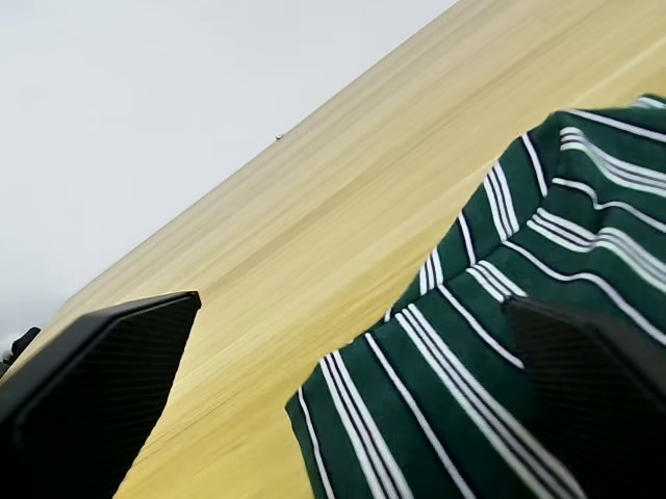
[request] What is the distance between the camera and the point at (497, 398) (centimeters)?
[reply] 10.5 centimeters
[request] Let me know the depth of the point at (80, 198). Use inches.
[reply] 28.4 inches
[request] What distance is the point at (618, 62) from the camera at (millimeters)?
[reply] 209 millimeters
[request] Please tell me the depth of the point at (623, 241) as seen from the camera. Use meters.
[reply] 0.113 meters
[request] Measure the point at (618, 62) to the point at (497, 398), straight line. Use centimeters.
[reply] 25.1 centimeters
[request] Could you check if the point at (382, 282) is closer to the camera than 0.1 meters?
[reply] no
